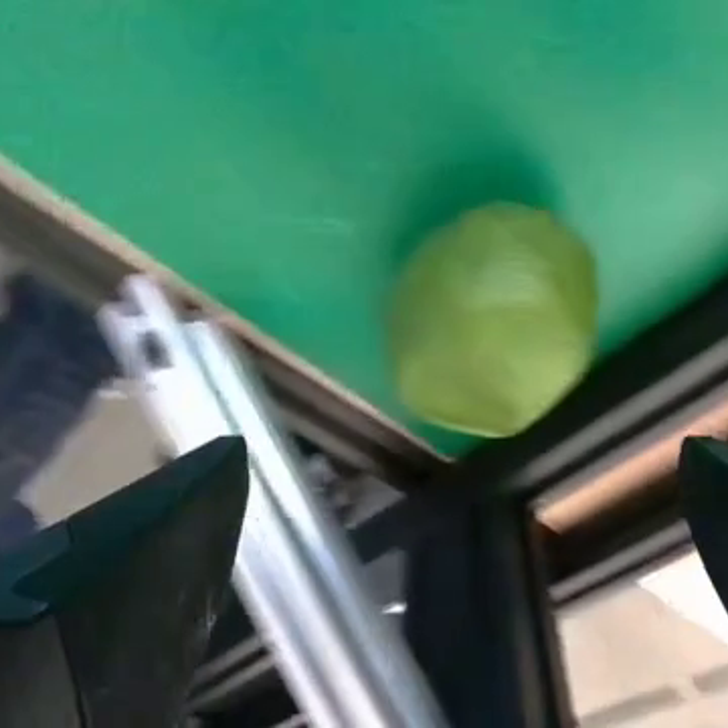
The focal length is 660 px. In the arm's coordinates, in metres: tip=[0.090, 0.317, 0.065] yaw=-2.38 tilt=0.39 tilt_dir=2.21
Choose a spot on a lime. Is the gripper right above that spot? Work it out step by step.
Lime: at (494, 314)
Spot straight below the gripper: (481, 363)
Error right in the picture ≈ 0.002 m
Error up in the picture ≈ 0.009 m
Picture right, in the arm's axes = (cos(yaw), sin(yaw)) = (cos(-2.38), sin(-2.38)) = (-0.724, -0.690)
Picture up, in the arm's axes = (-sin(yaw), cos(yaw)) = (0.690, -0.724)
Move = error right × picture right + error up × picture up = 0.002 × (-0.724, -0.690) + 0.009 × (0.690, -0.724) = (0.005, -0.008) m
Target = tip + move = (0.090, 0.317) + (0.005, -0.008) = (0.095, 0.309) m
Length of the move = √(0.005² + (-0.008)²) = 0.009 m
Lined up (within 0.02 m)? 0.009 < 0.02, so yes
